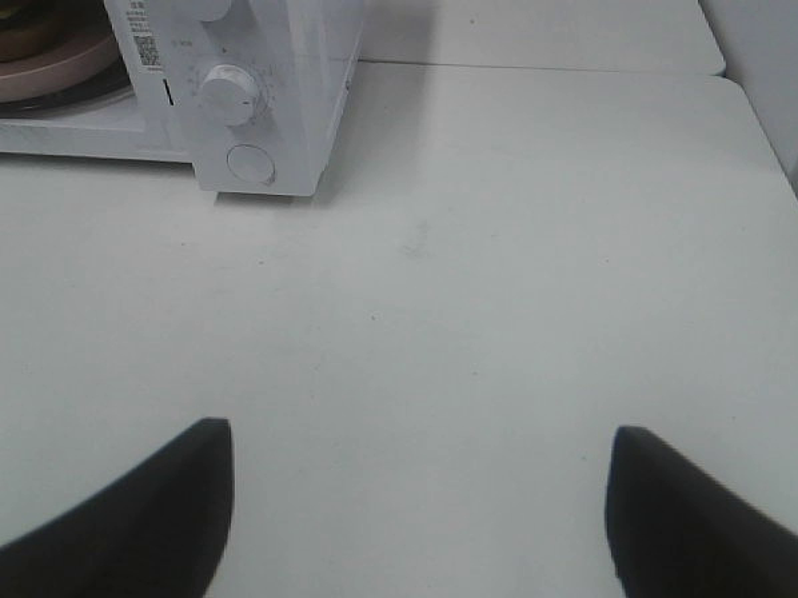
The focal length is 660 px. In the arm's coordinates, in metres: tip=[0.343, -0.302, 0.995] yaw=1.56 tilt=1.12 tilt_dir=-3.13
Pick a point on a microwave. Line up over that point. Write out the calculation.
Microwave: at (232, 87)
Where the gripper would land: below the image
Gap right in the image: about -0.126 m
Gap up in the image: about 0.343 m
Image right, in the arm's axes = (cos(yaw), sin(yaw)) = (cos(1.56), sin(1.56)) = (0.011, 1.000)
Image up, in the arm's axes = (-sin(yaw), cos(yaw)) = (-1.000, 0.011)
Move = gap right * image right + gap up * image up = -0.126 * (0.011, 1.000) + 0.343 * (-1.000, 0.011) = (-0.344, -0.122) m
Goal = tip + move = (0.343, -0.302) + (-0.344, -0.122) = (-0.001, -0.424) m
Length of the move = sqrt((-0.344)^2 + (-0.122)^2) = 0.365 m
Lined up before the move (within 0.02 m)? 0.365 >= 0.02, so no
